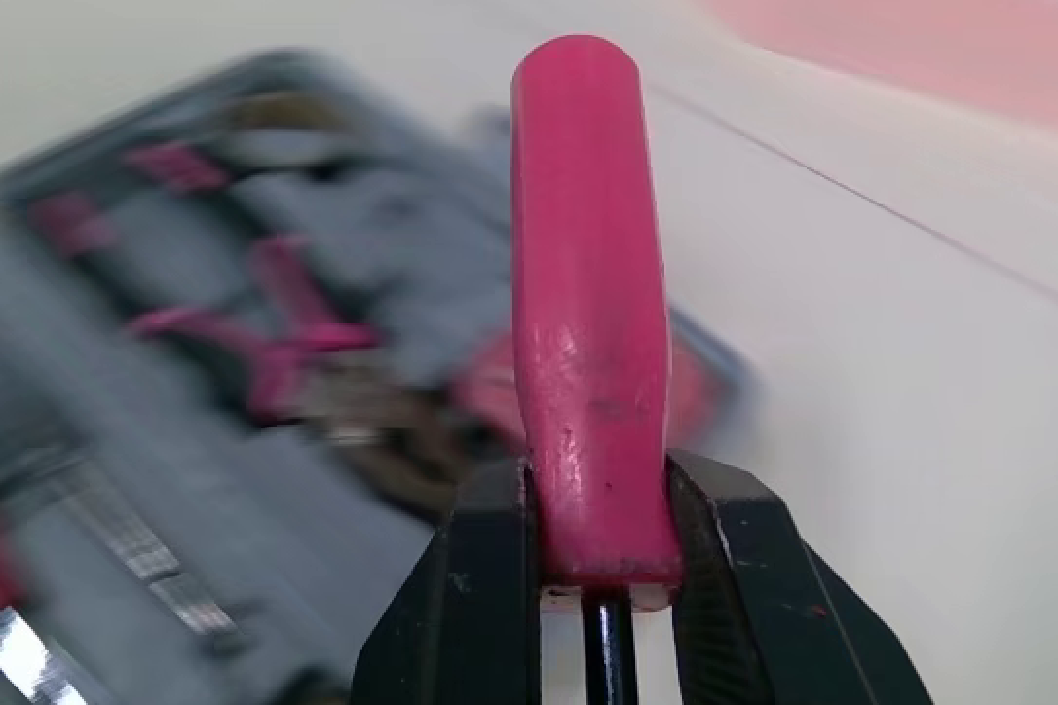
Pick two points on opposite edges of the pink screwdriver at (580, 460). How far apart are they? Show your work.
Physical span: about 1.6 cm
Edge pixels: (530, 464), (662, 456)
Span in pixels = sqrt((662 - 530)^2 + (464 - 456)^2) = 132 px
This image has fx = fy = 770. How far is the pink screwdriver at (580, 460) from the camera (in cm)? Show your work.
Depth = focal length * physical span / span in pixels = 770 * 1.6 / 132 = 9.3 cm
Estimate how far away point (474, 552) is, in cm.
7.3
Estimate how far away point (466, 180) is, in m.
0.243
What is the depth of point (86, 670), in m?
0.153
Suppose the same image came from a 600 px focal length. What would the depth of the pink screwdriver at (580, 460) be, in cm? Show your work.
Depth = focal length * physical span / span in pixels = 600 * 1.6 / 132 = 7.3 cm
